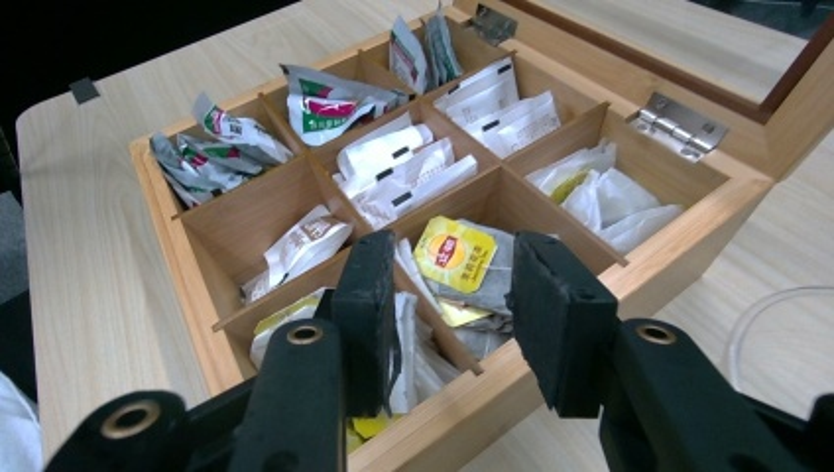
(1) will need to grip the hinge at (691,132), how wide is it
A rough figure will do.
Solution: 2 centimeters, roughly.
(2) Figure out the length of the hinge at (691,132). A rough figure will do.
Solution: It's 4 centimeters long.
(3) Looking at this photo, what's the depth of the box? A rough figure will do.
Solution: Roughly 18 centimeters from the viewpoint.
